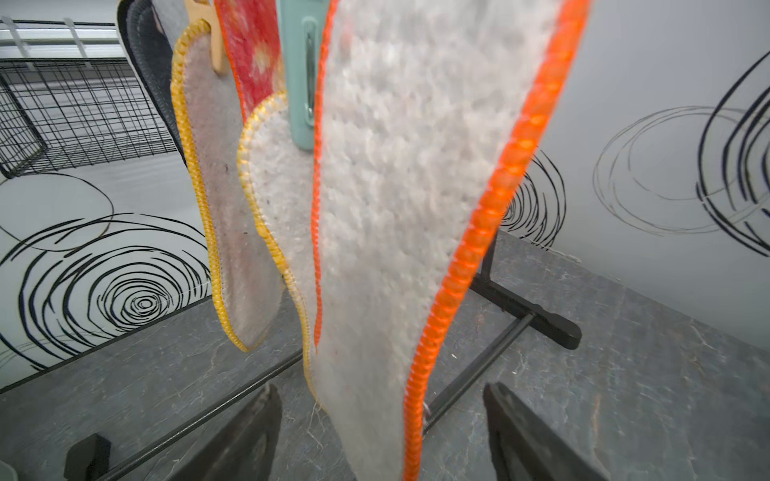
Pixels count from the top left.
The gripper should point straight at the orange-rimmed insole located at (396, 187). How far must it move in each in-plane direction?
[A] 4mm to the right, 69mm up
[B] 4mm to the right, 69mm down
A
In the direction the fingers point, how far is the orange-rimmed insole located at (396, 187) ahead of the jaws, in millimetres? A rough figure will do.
6mm
